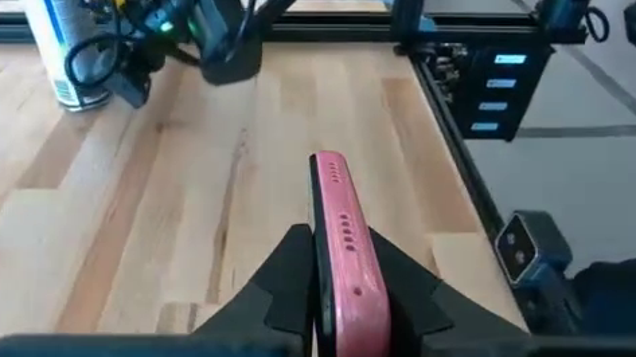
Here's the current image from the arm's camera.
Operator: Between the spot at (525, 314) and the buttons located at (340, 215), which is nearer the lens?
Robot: The buttons located at (340, 215)
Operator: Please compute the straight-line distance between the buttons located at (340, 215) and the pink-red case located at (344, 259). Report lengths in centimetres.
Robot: Roughly 1.5cm
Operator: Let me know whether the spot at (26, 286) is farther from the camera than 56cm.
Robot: No
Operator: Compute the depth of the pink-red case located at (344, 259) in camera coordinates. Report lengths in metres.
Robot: Roughly 0.076m
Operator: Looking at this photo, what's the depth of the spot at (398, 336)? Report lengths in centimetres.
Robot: Roughly 7.0cm
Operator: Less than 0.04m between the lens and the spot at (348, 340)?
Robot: No
